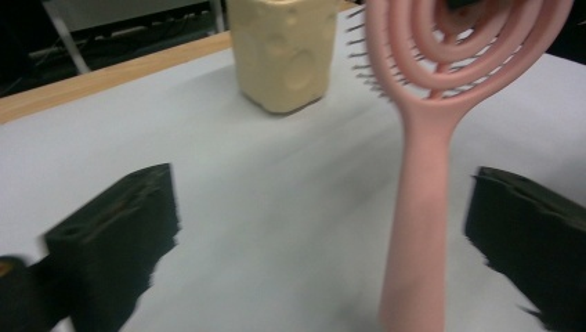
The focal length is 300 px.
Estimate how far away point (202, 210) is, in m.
0.23
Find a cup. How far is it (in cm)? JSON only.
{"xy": [284, 53], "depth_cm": 25.9}
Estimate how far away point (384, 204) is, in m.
0.24
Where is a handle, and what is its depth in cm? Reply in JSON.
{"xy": [418, 228], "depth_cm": 12.1}
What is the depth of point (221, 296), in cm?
18.5
